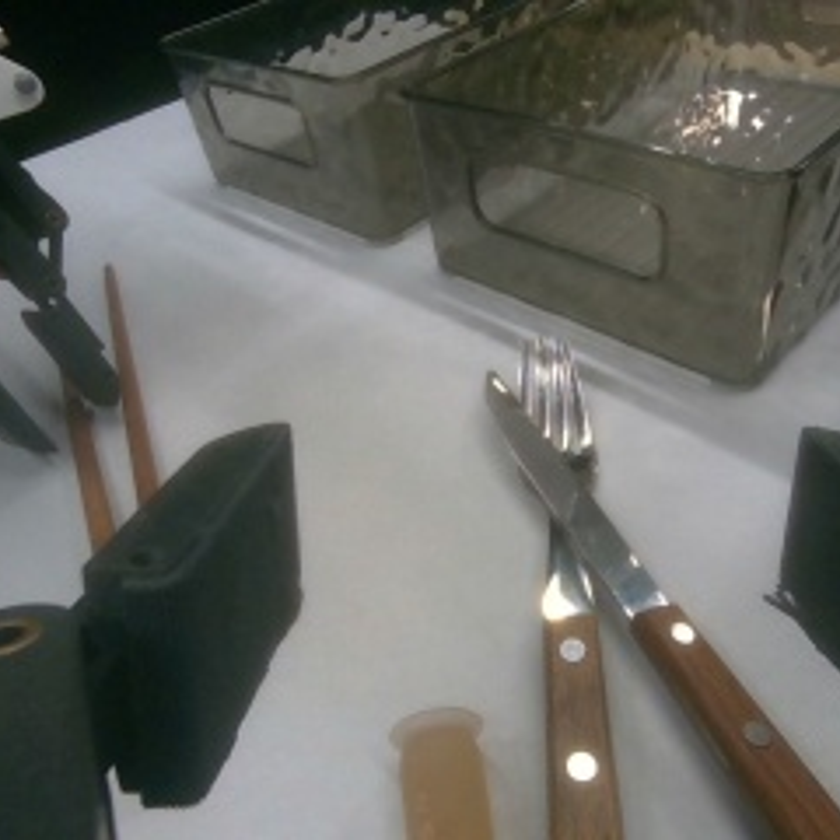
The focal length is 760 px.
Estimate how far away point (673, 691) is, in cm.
17.3
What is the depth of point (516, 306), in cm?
30.5
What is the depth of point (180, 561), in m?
0.07
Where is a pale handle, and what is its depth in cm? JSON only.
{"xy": [442, 771], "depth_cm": 15.8}
